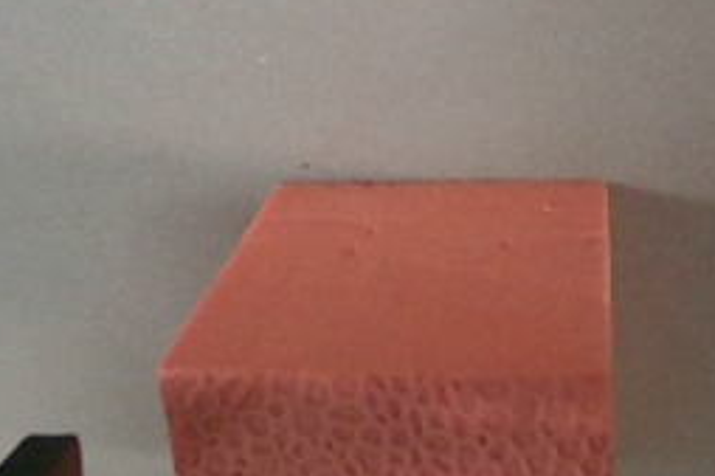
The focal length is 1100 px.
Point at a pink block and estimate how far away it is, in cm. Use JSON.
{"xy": [389, 378], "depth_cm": 13.9}
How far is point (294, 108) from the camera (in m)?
0.196
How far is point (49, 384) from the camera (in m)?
0.221
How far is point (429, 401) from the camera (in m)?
0.139
